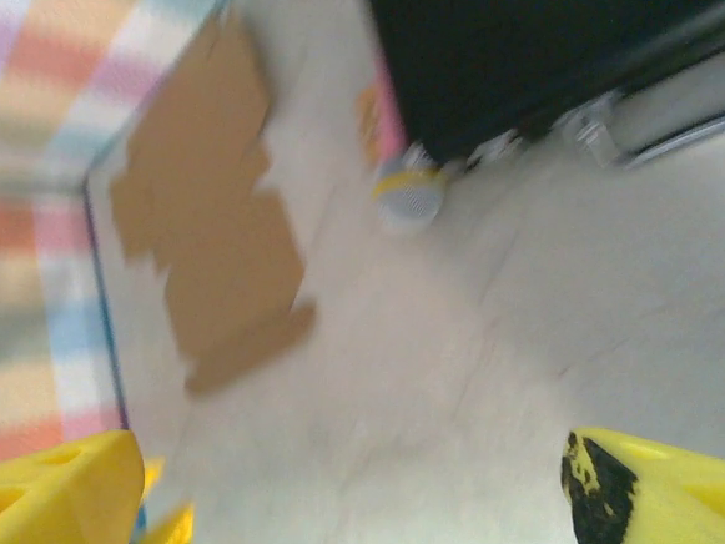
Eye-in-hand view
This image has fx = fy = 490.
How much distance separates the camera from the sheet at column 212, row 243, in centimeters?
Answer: 57.3
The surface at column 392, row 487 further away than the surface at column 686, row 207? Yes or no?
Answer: Yes.
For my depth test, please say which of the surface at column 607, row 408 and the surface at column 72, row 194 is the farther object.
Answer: surface at column 72, row 194
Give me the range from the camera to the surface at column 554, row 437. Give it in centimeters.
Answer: 32.7
